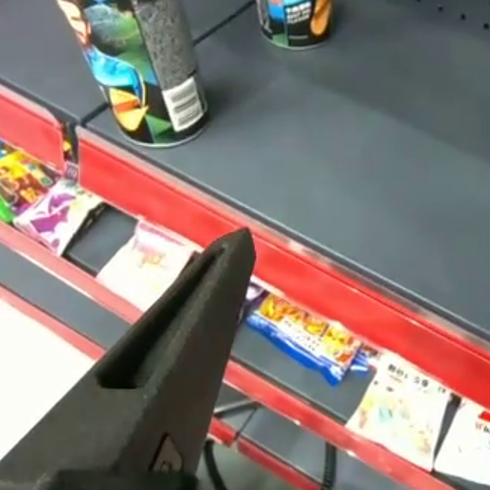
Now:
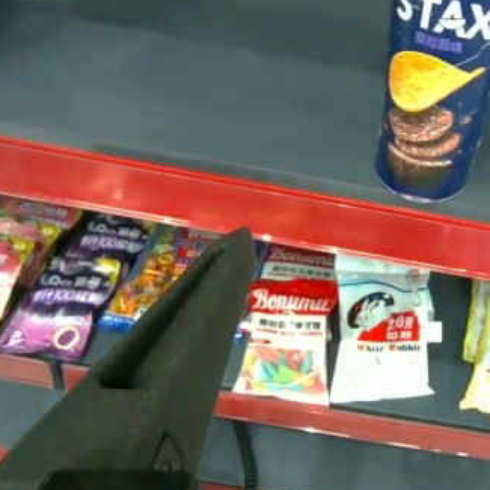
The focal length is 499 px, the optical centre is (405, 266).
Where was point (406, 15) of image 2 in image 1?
out of view
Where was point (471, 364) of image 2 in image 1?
out of view
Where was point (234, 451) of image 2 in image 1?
[321, 447]
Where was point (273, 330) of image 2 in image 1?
[398, 379]
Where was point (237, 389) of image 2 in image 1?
[350, 426]
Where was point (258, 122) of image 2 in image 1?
[475, 258]
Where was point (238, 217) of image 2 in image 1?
[433, 360]
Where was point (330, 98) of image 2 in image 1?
out of view
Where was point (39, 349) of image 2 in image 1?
hidden
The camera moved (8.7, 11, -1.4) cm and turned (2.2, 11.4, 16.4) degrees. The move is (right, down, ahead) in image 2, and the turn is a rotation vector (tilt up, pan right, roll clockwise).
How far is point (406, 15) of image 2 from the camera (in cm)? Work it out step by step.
Match in image 1: out of view, so can't triangulate
Estimated depth: about 24.0 cm
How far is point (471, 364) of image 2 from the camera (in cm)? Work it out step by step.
Match in image 1: out of view, so can't triangulate
Estimated depth: about 73.0 cm
